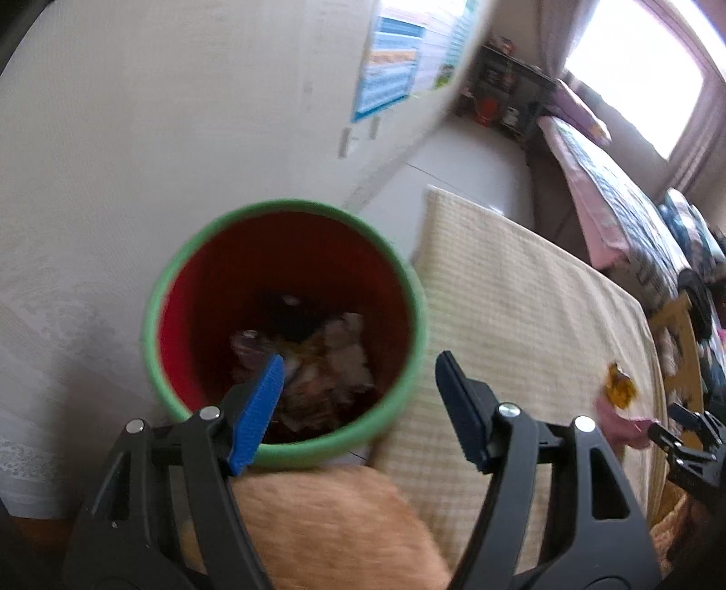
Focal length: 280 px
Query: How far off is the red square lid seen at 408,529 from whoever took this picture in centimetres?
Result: No red square lid in view
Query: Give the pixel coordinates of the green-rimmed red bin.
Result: 181,268
